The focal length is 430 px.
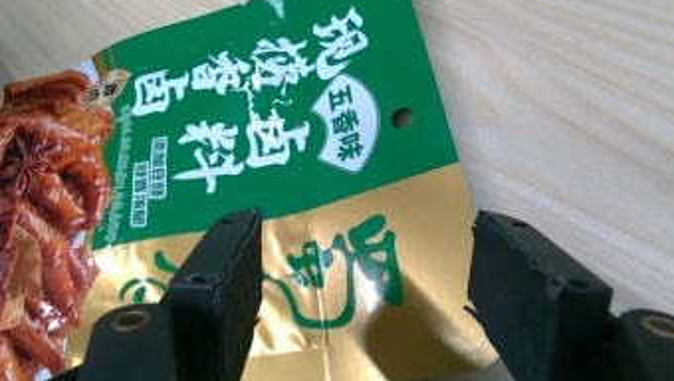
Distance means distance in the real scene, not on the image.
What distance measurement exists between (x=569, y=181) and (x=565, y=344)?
0.085 m

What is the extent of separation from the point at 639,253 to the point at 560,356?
0.079 meters

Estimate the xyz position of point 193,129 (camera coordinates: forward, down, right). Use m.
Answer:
(0.167, -0.024, -0.056)

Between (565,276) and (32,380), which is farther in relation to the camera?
(32,380)

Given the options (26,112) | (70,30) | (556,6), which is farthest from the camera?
(70,30)

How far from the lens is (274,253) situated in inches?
5.63

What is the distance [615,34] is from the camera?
158 millimetres

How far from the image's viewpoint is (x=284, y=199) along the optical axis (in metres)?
0.150

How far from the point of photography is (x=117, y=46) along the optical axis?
7.89 inches

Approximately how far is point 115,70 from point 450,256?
166 millimetres

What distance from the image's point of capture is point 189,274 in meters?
0.071

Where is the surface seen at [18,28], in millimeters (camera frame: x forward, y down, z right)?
(241, -92, -180)

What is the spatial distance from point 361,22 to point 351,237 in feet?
0.282

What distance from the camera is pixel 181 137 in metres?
0.167

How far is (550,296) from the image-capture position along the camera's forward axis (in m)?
0.069

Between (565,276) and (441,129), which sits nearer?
(565,276)

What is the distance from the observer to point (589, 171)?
0.140 m
